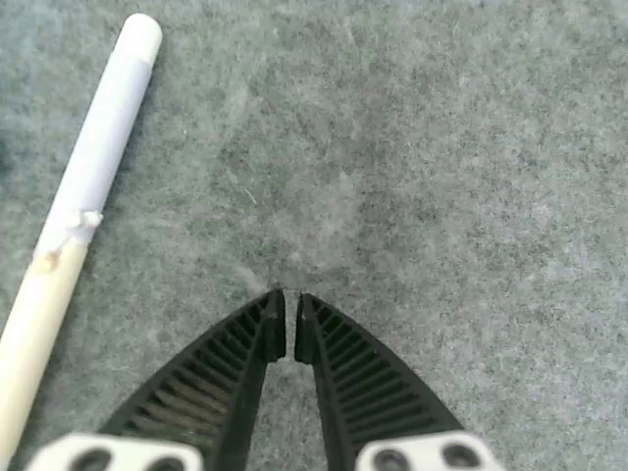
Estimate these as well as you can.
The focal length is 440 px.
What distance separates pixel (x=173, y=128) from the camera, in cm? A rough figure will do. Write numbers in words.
fourteen centimetres
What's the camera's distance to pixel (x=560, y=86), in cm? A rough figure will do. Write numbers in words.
nineteen centimetres
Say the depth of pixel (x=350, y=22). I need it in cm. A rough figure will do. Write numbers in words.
sixteen centimetres
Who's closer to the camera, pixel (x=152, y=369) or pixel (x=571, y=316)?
pixel (x=152, y=369)
